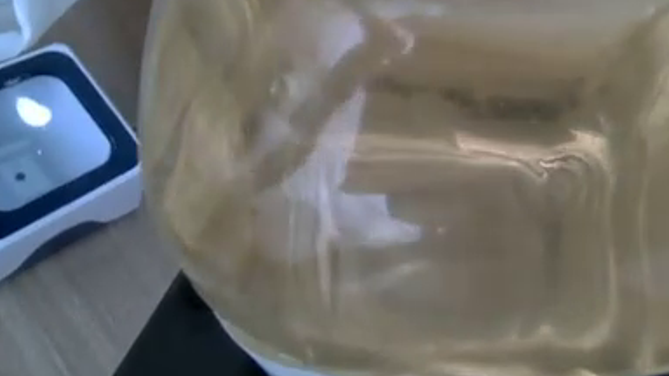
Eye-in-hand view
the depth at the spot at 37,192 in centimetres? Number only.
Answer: 31.6
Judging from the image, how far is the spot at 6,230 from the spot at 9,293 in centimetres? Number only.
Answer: 5.9
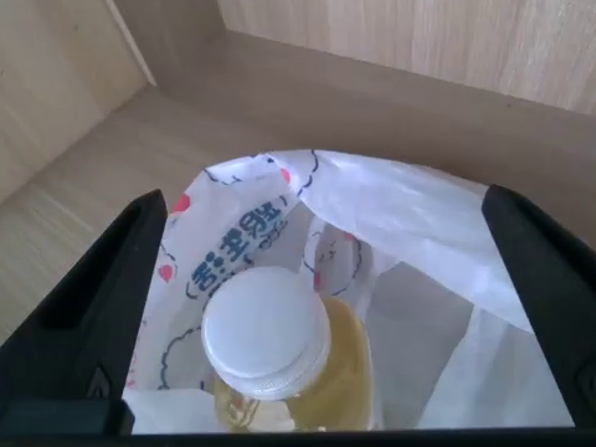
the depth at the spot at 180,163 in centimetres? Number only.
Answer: 42.7
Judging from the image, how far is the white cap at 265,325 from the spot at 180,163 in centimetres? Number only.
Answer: 34.6
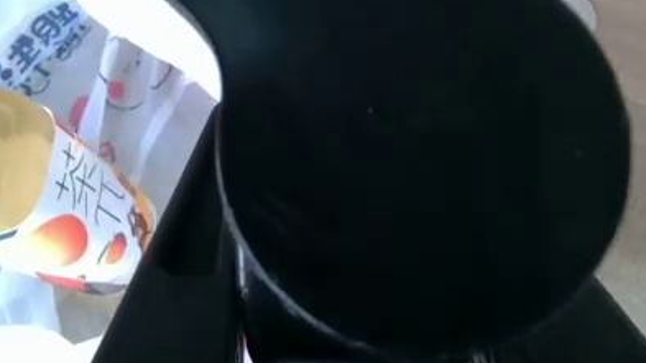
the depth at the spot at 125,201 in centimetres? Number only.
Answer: 28.2
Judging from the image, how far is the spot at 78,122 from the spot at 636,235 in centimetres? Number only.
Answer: 34.6
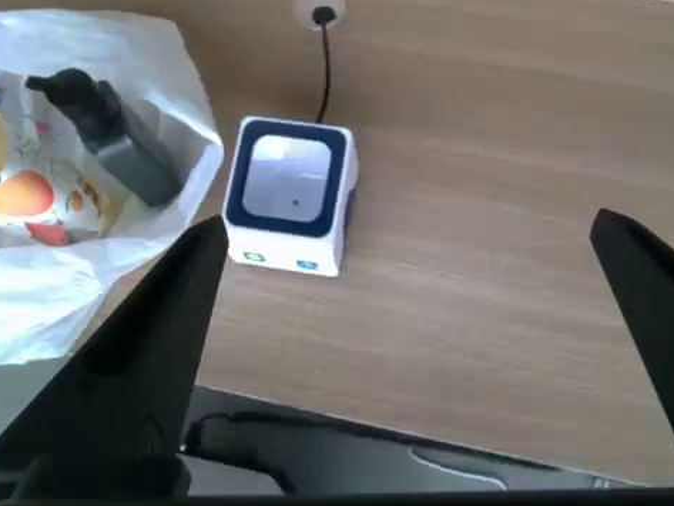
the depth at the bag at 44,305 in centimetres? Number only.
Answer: 38.5
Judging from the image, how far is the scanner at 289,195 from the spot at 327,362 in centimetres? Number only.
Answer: 13.9
